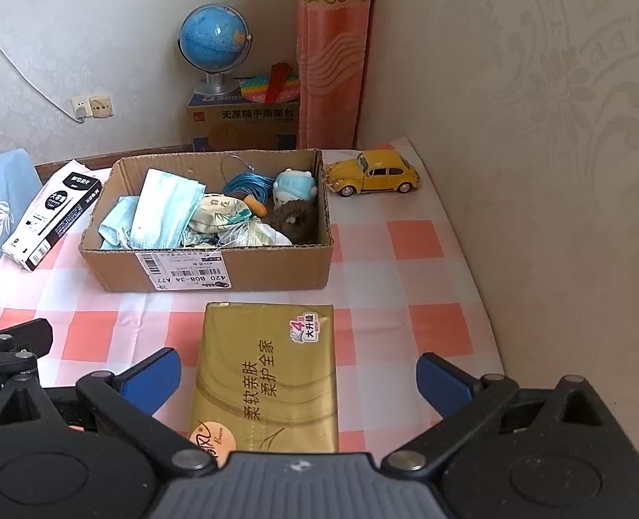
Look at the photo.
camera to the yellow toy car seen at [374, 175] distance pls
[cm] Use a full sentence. In this image, the depth of the yellow toy car seen at [374, 175] is roughly 43 centimetres.
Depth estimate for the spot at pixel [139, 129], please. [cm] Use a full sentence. Looking through the camera, the spot at pixel [139, 129] is about 120 centimetres away.
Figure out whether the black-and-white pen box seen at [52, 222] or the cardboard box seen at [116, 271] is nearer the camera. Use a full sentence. For the cardboard box seen at [116, 271] versus the black-and-white pen box seen at [52, 222], closer to the camera is the cardboard box.
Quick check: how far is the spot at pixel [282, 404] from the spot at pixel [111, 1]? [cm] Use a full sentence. The vector from the spot at pixel [282, 404] to the spot at pixel [111, 1] has a length of 127 centimetres.
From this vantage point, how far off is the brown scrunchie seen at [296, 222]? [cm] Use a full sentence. The brown scrunchie seen at [296, 222] lies at roughly 36 centimetres from the camera.
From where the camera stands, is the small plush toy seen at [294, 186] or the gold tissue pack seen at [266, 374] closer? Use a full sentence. Comparing how far the small plush toy seen at [294, 186] and the gold tissue pack seen at [266, 374] are from the camera, the nearer is the gold tissue pack.
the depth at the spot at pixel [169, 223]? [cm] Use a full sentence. Relative to the camera, the spot at pixel [169, 223] sits at a depth of 31 centimetres.
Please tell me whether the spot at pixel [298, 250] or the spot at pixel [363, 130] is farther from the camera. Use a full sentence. When the spot at pixel [298, 250] and the spot at pixel [363, 130] are compared by camera distance, the farther is the spot at pixel [363, 130].
